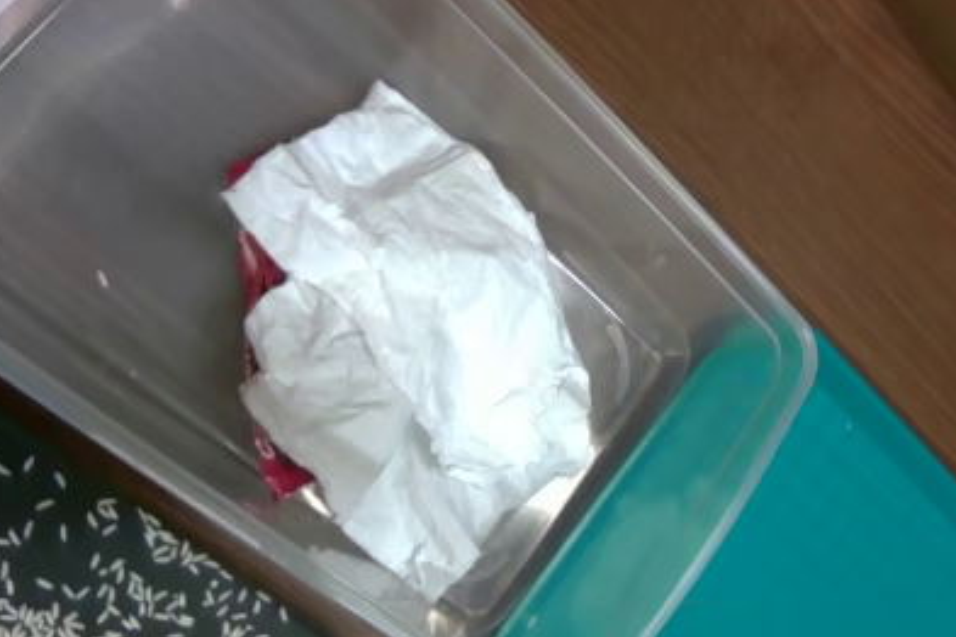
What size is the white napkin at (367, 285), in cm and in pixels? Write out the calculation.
Real span ≈ 17.7 cm
Edges: (264, 156), (532, 492)
Apparent span = √((532 − 264)² + (492 − 156)²) = 430 px
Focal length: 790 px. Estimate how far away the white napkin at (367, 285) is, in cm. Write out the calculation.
Distance = focal length × real span ÷ apparent span = 790 × 17.7 ÷ 430 = 32.5 cm
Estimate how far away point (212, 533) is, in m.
0.329
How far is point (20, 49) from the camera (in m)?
0.294
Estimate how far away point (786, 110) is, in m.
0.425
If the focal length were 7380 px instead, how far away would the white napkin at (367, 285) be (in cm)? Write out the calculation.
Distance = focal length × real span ÷ apparent span = 7380 × 17.7 ÷ 430 = 303.8 cm
